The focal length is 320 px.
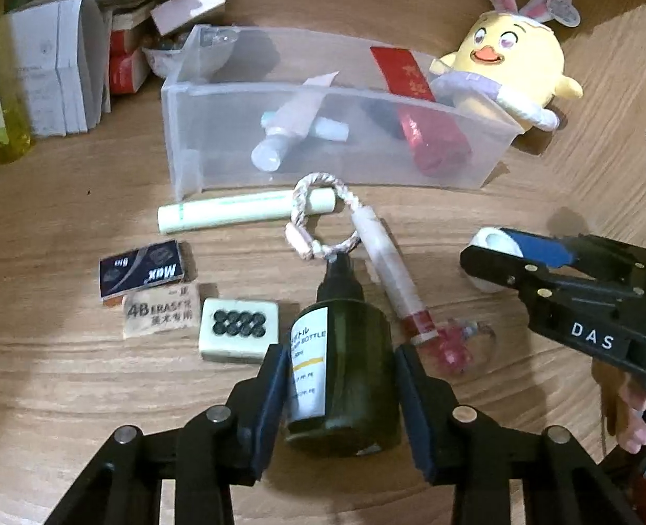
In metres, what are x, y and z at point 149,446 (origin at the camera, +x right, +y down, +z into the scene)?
(-0.046, 0.048, 0.066)

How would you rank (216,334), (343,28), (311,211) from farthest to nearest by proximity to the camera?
(343,28) → (311,211) → (216,334)

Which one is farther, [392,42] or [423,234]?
[392,42]

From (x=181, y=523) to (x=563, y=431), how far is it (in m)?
0.089

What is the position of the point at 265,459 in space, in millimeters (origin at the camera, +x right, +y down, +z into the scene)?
(-15, 50, 70)

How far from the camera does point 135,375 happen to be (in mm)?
123

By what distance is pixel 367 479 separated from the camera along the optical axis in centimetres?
11.4

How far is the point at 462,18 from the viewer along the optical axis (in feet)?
1.092

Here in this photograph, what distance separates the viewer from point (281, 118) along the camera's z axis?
6.63 inches

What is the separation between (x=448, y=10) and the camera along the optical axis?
0.324 metres

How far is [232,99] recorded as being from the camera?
14.9 centimetres

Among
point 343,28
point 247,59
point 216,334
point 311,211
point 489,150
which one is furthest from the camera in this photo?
point 343,28

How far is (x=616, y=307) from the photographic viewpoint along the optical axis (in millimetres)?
93

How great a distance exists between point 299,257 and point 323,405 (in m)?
0.104

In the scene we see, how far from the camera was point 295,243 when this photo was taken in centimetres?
17.3

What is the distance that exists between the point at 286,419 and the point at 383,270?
0.101m

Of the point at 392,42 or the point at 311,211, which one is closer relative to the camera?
the point at 311,211

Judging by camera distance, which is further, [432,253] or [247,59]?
[247,59]

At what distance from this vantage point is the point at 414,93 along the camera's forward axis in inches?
10.07

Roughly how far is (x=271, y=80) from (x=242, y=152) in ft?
0.519

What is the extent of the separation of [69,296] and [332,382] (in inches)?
5.90

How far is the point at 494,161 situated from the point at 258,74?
237 millimetres

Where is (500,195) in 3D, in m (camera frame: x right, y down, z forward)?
(0.170, -0.066, 0.273)
